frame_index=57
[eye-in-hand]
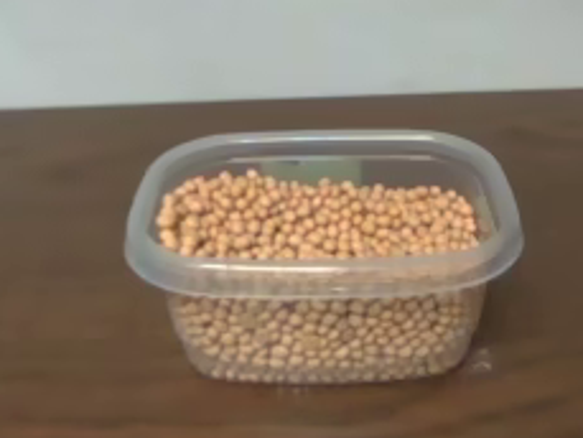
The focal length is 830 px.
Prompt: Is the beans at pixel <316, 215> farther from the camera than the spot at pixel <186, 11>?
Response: No.

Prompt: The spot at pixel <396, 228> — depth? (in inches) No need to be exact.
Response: 14 inches.

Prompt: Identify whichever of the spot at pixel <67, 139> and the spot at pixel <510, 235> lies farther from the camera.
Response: The spot at pixel <67, 139>.

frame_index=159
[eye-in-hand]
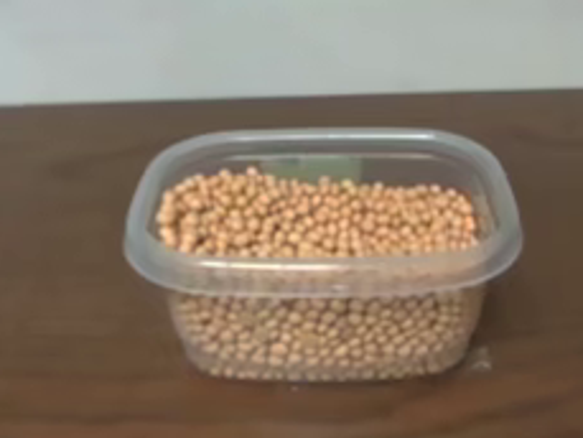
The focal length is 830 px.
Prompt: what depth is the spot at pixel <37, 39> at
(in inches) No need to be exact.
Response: 23 inches.

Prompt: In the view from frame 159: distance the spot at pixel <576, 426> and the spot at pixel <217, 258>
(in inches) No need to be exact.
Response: 6 inches.

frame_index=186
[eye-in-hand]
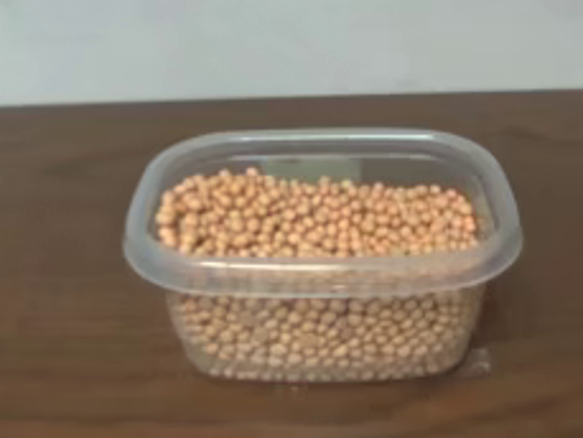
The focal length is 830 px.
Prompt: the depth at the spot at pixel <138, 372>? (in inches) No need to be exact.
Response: 14 inches.

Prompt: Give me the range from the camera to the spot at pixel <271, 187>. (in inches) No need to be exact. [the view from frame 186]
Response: 15 inches.

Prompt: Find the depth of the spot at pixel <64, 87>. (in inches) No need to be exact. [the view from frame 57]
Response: 24 inches.

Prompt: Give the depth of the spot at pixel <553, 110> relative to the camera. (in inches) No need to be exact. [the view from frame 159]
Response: 23 inches.

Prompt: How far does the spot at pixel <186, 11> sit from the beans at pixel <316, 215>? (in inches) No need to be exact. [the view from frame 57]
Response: 11 inches.

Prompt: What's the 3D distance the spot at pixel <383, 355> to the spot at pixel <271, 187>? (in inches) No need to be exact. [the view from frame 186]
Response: 4 inches.

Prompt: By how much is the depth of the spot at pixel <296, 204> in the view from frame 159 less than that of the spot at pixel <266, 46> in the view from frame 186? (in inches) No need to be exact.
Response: 9 inches.

